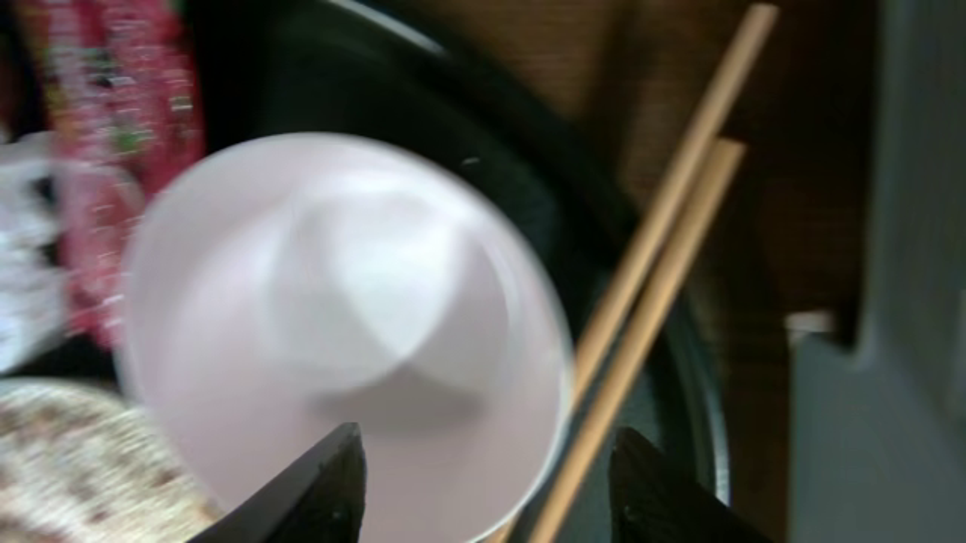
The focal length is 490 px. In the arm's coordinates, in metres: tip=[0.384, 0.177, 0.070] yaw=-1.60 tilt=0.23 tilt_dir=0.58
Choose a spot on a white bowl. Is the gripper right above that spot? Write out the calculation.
White bowl: pixel (317, 231)
Where the gripper would land: (505, 332)
Offset right in the picture ~ -0.059 m
Offset up in the picture ~ 0.031 m
Picture right, in the arm's axes = (cos(yaw), sin(yaw)) = (cos(-1.60), sin(-1.60)) = (-0.029, -1.000)
Picture up, in the arm's axes = (-sin(yaw), cos(yaw)) = (1.000, -0.029)
Move = offset right * picture right + offset up * picture up = -0.059 * (-0.029, -1.000) + 0.031 * (1.000, -0.029) = (0.033, 0.058) m
Target = tip + move = (0.384, 0.177) + (0.033, 0.058) = (0.417, 0.235) m
Distance to move = sqrt(0.033**2 + 0.058**2) = 0.067 m
Lined up (within 0.02 m)? 0.067 >= 0.02, so no
